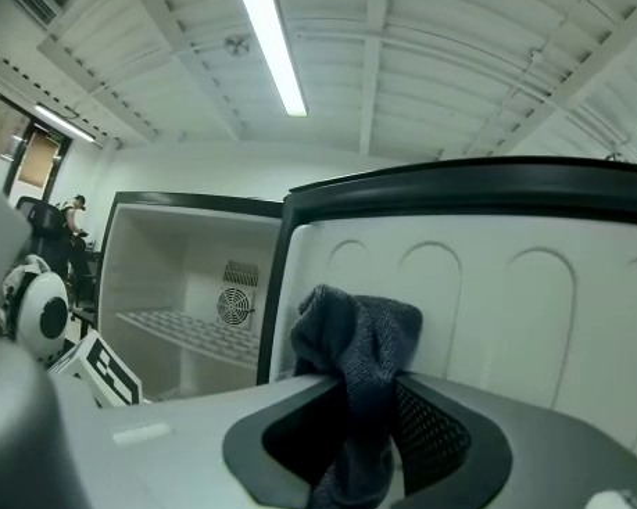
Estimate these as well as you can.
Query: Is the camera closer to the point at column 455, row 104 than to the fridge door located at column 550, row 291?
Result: No.
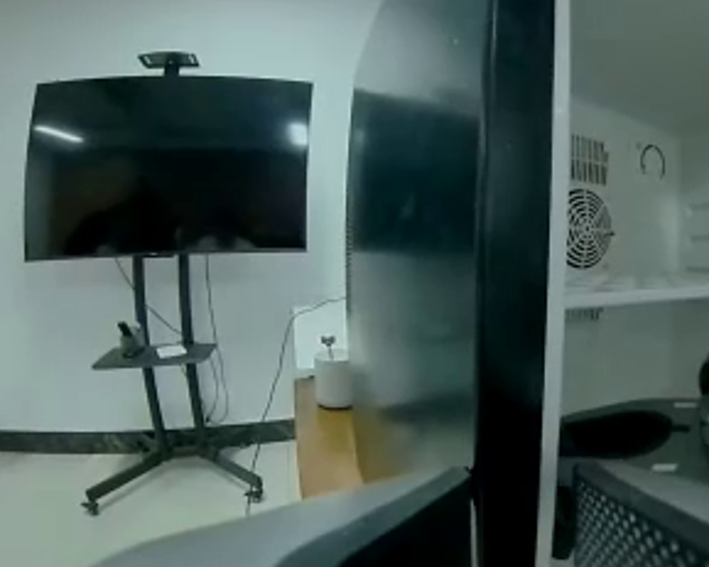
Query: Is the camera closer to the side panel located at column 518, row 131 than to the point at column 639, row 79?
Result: Yes.
